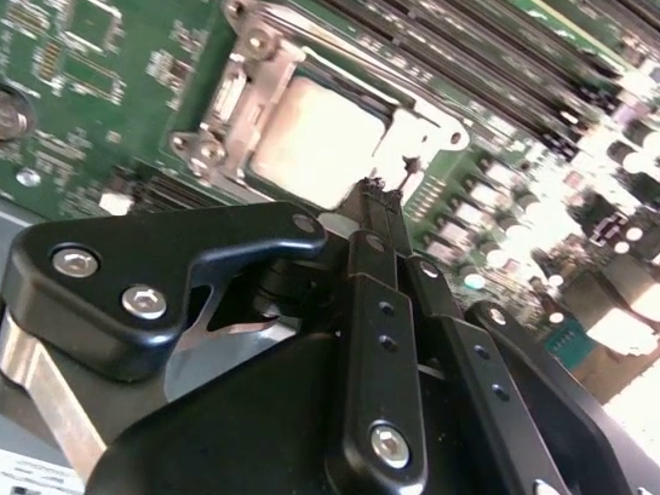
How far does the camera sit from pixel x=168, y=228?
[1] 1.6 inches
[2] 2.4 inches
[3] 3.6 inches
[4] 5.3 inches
3
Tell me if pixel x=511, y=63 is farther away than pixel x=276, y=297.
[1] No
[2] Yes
2
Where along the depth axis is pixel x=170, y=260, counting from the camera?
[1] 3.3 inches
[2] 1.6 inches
1
